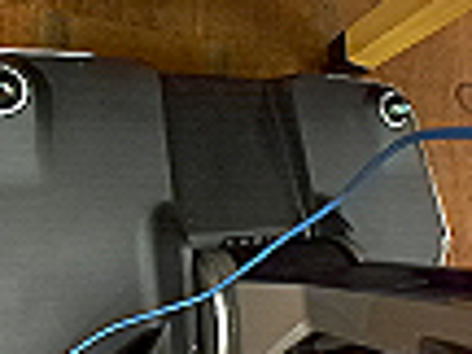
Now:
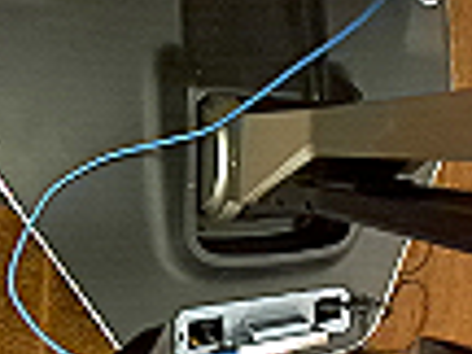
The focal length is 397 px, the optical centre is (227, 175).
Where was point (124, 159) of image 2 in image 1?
[125, 329]
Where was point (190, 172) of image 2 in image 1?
[191, 334]
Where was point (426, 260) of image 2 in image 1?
out of view
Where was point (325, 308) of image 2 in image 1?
out of view
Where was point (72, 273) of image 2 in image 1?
out of view
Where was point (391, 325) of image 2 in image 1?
out of view
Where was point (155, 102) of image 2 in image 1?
[150, 262]
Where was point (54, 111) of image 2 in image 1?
[51, 286]
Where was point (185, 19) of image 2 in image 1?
[174, 176]
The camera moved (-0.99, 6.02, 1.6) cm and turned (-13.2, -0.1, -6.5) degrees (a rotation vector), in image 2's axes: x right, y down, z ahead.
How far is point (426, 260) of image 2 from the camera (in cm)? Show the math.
Match in image 1: out of view, so can't triangulate
Depth by eye ≈ 108.2 cm
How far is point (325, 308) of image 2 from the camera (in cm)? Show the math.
Match in image 1: out of view, so can't triangulate
Depth by eye ≈ 49.2 cm
